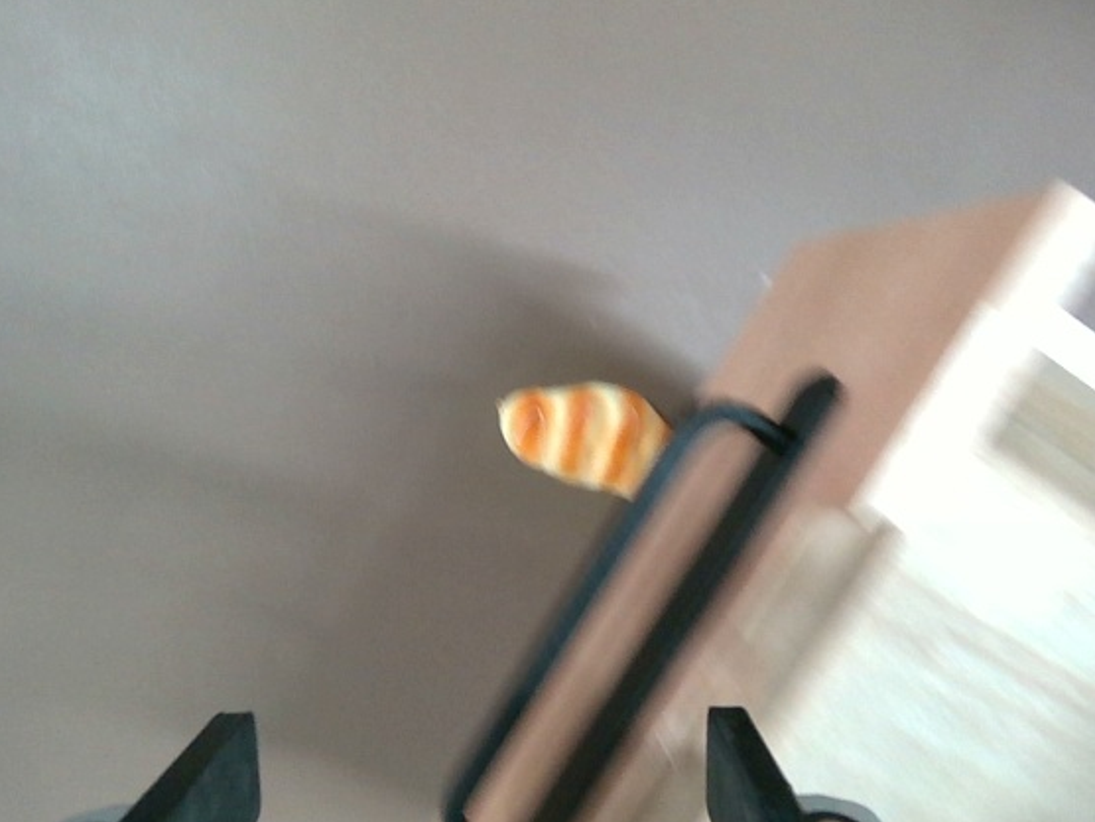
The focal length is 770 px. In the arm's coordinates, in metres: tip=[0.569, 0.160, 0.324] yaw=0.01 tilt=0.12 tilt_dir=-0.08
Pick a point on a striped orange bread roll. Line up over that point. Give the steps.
Striped orange bread roll: pixel (591, 434)
Going straight down, the gripper lands at: (450, 435)
Offset right in the image ≈ 0.083 m
Offset up in the image ≈ 0.003 m
Image right, in the arm's axes = (cos(yaw), sin(yaw)) = (cos(0.01), sin(0.01)) = (1.000, 0.010)
Image up, in the arm's axes = (-sin(yaw), cos(yaw)) = (-0.010, 1.000)
Move = offset right × image right + offset up × image up = 0.083 × (1.000, 0.010) + 0.003 × (-0.010, 1.000) = (0.083, 0.004) m
Target = tip + move = (0.569, 0.160) + (0.083, 0.004) = (0.652, 0.164) m
Distance to move = √(0.083² + 0.004²) = 0.083 m
Lined up before the move (within 0.02 m)? 0.083 ≥ 0.02, so no
